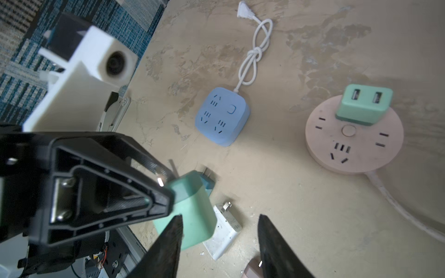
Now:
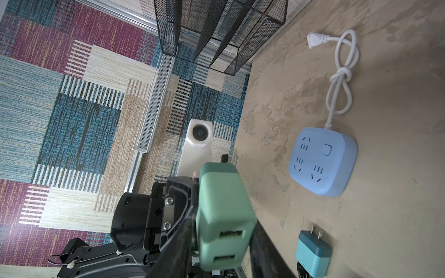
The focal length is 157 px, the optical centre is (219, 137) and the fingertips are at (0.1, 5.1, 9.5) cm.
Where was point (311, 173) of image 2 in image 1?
[215, 126]
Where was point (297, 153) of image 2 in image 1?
[206, 107]
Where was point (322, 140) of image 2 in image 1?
[230, 101]
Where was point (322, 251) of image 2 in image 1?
[209, 185]
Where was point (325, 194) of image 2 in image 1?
[222, 143]
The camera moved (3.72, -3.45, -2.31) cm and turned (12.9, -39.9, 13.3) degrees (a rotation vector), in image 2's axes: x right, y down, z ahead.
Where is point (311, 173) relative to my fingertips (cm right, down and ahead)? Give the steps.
Match in image 1: (215, 126)
Lens distortion: small
With the camera's turn undone = (215, 126) rotated by (-12.9, 39.9, -13.3) degrees = (345, 151)
Disparity in x = 345 - 311 = 34 px
Pixels from centre = 345 - 219 = 126 px
Depth = (focal length · move right - pixels from centre · move ahead) / disparity = (157 · 3.72 - 126 · (-2.31)) / 34 = (584.04 - (-291.06)) / 34 = 875.1 / 34 = 25.7 cm
Right of the camera ≈ 15.0 cm
Down from the camera ≈ 5.5 cm
Offset = (right, down, depth) - fingertips = (15.0, 5.5, 25.7) - (0.1, 5.1, 9.5) = (14.9, 0.4, 16.2) cm
Between the fingers? no
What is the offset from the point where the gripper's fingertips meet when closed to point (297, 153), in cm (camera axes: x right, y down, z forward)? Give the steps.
Match in image 1: (206, 107)
Lens distortion: small
With the camera's turn undone = (206, 107) rotated by (-12.9, 39.9, -13.3) degrees = (324, 131)
Disparity in x = 324 - 297 = 27 px
Pixels from centre = 324 - 219 = 105 px
Depth = (focal length · move right - pixels from centre · move ahead) / disparity = (157 · 3.72 - 105 · (-2.31)) / 27 = (584.04 - (-242.55)) / 27 = 826.59 / 27 = 30.6 cm
Right of the camera ≈ 15.1 cm
Down from the camera ≈ 2.8 cm
Offset = (right, down, depth) - fingertips = (15.1, 2.8, 30.6) - (0.1, 5.1, 9.5) = (15.0, -2.3, 21.1) cm
Between the fingers? no
